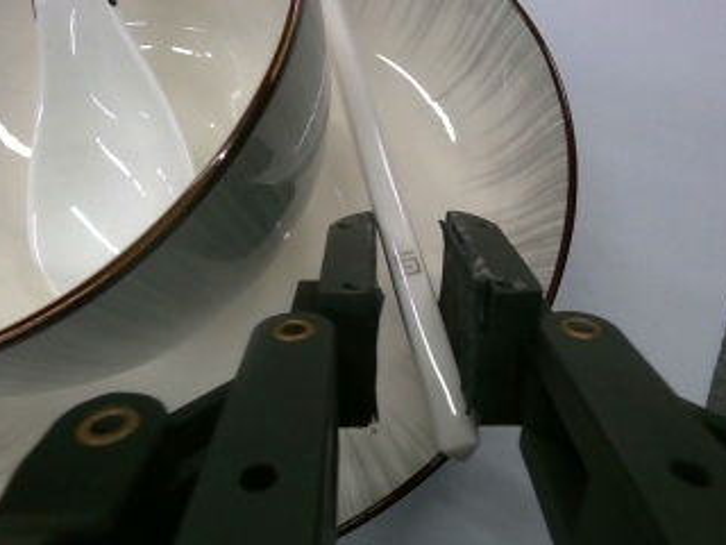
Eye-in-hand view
Question: Has point (425, 294) got more than 21 centimeters of space between it and the camera?
Answer: No.

Question: How far does the camera sit from the white chopstick at (402, 262)?
Answer: Roughly 9.8 centimeters.

Question: From this vantage point, how far off is point (119, 114)?
Answer: Roughly 11.1 centimeters.

Question: between point (436, 73) and point (534, 85) which is further from camera
Answer: Point (436, 73).

